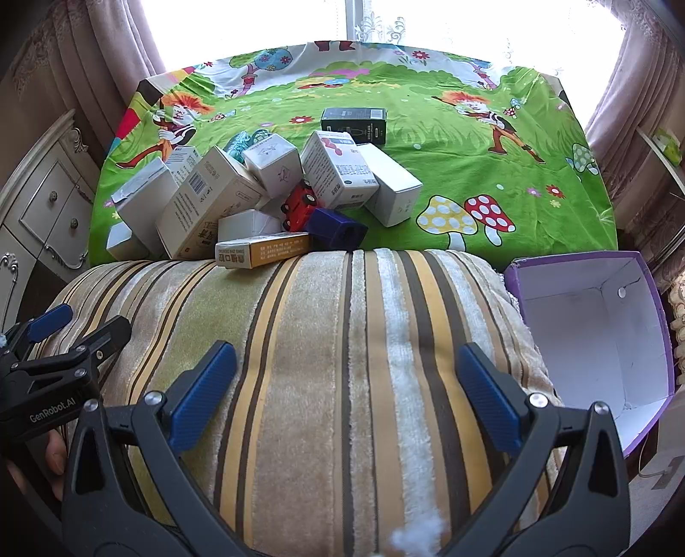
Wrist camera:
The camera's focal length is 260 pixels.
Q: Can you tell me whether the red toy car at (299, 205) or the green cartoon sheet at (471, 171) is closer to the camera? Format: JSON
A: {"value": "red toy car"}
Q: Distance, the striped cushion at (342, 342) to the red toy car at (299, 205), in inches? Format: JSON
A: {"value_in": 6.0}
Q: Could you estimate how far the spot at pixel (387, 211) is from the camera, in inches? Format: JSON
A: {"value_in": 9.1}
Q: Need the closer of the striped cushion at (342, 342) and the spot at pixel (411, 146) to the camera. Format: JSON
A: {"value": "striped cushion at (342, 342)"}
